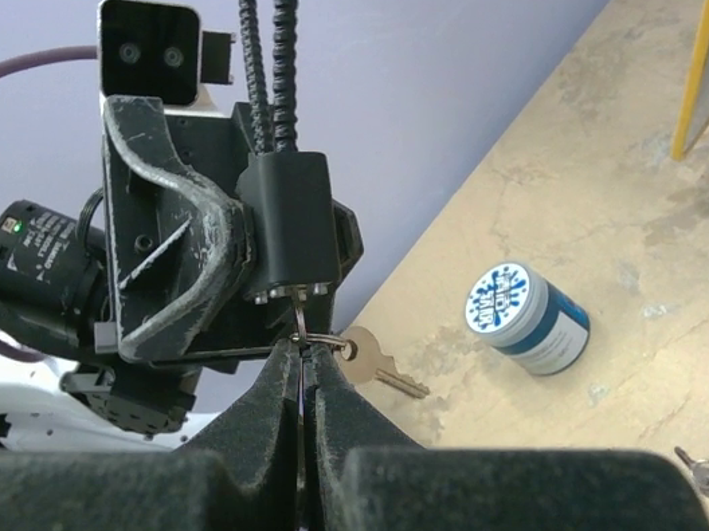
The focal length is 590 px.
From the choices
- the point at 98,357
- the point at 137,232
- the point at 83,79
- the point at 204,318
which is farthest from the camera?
the point at 83,79

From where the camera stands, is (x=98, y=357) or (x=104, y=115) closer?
(x=104, y=115)

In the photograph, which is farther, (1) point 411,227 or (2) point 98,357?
(1) point 411,227

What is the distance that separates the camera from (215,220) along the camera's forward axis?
0.13m

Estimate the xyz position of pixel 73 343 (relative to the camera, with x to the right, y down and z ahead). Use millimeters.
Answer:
(-140, 39, 278)

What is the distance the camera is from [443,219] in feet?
2.29

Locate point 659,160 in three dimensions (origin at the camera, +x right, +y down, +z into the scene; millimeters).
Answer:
(243, -84, 489)

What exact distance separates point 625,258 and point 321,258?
1.298 ft

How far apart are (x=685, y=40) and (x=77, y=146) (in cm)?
59.6

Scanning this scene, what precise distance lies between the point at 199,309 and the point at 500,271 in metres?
0.34

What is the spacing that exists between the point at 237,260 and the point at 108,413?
0.25 metres

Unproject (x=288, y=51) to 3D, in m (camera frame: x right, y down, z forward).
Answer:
(-0.015, -0.048, 0.133)

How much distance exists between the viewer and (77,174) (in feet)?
2.04

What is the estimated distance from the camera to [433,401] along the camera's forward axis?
21.53 inches

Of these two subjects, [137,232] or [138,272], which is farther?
[137,232]

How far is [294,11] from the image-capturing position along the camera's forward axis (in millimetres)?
132

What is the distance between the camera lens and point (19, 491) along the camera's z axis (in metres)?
0.03

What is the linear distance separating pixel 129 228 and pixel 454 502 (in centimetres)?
18.9

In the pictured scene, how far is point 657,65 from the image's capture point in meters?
0.55

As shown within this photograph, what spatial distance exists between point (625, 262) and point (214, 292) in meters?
0.40

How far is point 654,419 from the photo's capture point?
377 millimetres

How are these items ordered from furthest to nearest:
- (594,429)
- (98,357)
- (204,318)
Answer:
(594,429), (98,357), (204,318)

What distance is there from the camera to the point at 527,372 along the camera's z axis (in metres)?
0.48
